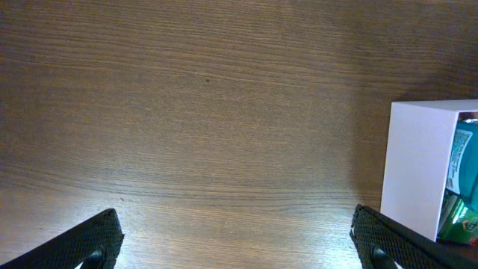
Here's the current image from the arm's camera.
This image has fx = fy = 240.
<question>gripper has to go right for the blue bottle?
1) Yes
2) No</question>
<answer>1</answer>
<question>Q: how far are the fingertips from the green soap bar near <458, 217>?
1) 7.7 inches
2) 23.5 inches
3) 4.4 inches
4) 13.5 inches</question>
<answer>4</answer>
<question>Moving forward 2 inches along where it's aimed, does the hand stay short of the blue bottle?
1) No
2) Yes</question>
<answer>2</answer>
